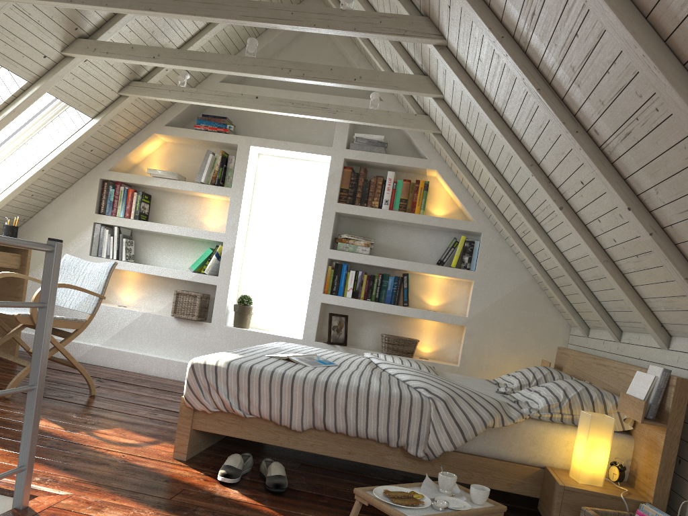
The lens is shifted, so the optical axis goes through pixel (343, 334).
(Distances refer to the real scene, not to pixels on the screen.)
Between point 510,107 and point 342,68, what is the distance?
3.73 ft

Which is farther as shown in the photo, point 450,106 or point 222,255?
point 222,255

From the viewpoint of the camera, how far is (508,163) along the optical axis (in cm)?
275

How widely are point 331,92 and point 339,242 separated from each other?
115cm

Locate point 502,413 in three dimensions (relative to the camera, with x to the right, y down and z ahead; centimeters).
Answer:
(61, 30, 226)

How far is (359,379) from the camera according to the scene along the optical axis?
2.50 metres

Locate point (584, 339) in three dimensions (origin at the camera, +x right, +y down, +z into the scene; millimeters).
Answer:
(1467, 29, 3599)

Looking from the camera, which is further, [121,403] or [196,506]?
[121,403]

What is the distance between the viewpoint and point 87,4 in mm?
2587

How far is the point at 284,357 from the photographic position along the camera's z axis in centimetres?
276

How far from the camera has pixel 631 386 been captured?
2233mm

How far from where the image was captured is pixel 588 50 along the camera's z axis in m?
1.48

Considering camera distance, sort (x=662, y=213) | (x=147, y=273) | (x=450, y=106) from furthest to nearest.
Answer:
(x=147, y=273), (x=450, y=106), (x=662, y=213)

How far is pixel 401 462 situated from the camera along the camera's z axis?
239 centimetres

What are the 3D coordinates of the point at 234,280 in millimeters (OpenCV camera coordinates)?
(-822, -406, 4422)

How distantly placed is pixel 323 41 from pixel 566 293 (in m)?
2.59

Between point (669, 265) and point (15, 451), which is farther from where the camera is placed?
point (15, 451)

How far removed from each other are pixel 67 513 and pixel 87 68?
2.78 metres

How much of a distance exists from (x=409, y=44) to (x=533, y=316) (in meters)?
1.98

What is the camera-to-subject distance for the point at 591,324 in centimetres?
343

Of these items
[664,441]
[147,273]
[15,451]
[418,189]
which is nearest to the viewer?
[664,441]

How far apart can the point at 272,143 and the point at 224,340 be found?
147 centimetres

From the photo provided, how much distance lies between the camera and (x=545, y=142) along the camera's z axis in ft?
7.05
